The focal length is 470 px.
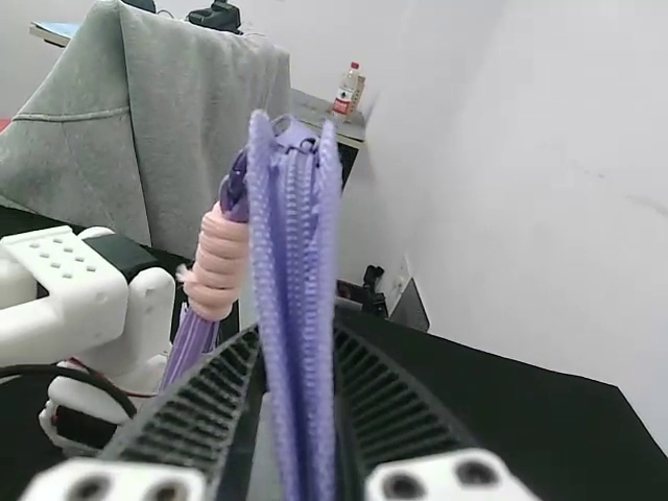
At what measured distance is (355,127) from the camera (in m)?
1.541

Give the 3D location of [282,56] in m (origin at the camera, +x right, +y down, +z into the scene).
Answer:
(-0.070, -0.288, 0.723)

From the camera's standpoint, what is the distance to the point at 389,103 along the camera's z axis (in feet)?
5.048

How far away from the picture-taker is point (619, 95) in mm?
735

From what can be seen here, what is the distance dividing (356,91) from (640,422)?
1.269m

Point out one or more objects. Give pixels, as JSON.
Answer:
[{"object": "pink coiled charm", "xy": [214, 266]}, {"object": "pouch", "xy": [297, 262]}]

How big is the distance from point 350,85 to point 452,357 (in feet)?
3.964

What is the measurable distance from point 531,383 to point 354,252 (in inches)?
49.17

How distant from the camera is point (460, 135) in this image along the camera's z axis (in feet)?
4.142

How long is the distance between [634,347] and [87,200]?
682 mm

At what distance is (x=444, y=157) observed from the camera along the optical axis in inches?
52.66

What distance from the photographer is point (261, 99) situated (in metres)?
0.683

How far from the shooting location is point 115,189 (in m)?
0.531

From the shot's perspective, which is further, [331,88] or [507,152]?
[331,88]

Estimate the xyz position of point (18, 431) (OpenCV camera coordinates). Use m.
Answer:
(-0.205, 0.123, 0.311)

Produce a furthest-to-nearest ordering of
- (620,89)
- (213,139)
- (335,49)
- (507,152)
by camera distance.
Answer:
(335,49)
(507,152)
(620,89)
(213,139)

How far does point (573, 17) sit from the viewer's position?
0.911 metres
